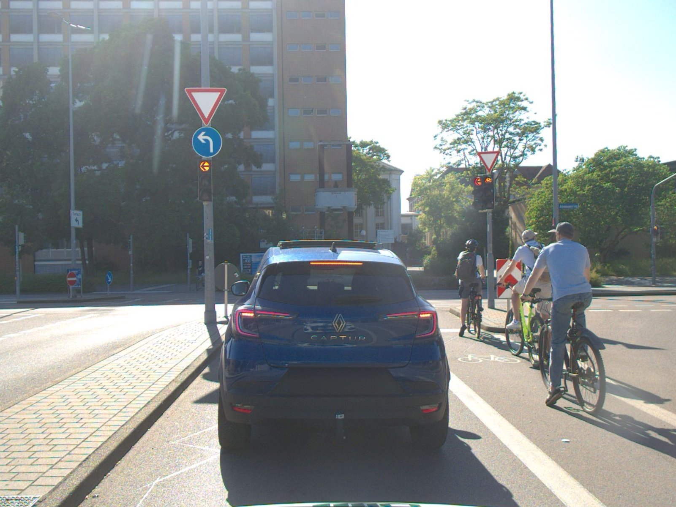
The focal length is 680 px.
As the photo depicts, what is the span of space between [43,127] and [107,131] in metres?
4.79

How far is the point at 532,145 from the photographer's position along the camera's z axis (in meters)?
69.4

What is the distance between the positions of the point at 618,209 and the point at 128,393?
42.5 meters

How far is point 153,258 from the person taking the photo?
169 ft

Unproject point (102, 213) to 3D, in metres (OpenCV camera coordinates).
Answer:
(-16.64, -2.67, 47.99)

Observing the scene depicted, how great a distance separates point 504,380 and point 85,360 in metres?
5.81

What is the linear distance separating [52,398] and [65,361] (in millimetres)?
3443

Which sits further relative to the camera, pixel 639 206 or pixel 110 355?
pixel 639 206

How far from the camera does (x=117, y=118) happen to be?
48833 millimetres

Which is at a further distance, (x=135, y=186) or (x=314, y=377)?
(x=135, y=186)

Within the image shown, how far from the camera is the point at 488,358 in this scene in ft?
32.5

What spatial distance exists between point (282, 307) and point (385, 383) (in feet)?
3.00

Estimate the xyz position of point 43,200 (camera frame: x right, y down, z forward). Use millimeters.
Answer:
(-22539, -3838, 51926)

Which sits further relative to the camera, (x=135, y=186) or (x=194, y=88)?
(x=135, y=186)

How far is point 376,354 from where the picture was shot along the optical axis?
15.9ft

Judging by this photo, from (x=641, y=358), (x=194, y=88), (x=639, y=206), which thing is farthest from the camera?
(x=639, y=206)

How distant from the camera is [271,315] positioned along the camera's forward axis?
490cm

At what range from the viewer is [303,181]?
261 ft

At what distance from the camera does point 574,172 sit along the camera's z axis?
147ft

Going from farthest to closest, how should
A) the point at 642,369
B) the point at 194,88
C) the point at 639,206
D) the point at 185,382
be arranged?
the point at 639,206, the point at 194,88, the point at 642,369, the point at 185,382

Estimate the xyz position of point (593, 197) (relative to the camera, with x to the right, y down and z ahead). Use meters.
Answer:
(15.87, -3.30, 42.47)

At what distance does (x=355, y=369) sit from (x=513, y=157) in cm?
6448

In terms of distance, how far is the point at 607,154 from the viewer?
149 ft
